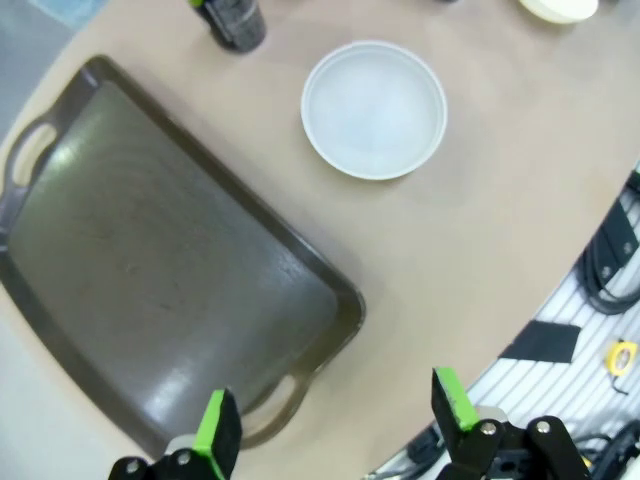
Who's closer to the camera, pixel (178, 435) or pixel (600, 425)?
pixel (178, 435)
What's the front-to-back distance from pixel (478, 274) to pixel (607, 360), relative to the camera? No need to be exact.
139 millimeters
Given 600 millimeters, is pixel (390, 13) nearer the camera than that? Yes or no?
yes
Pixel (502, 149) is how far from the camera? No need to be exact.
278 millimeters
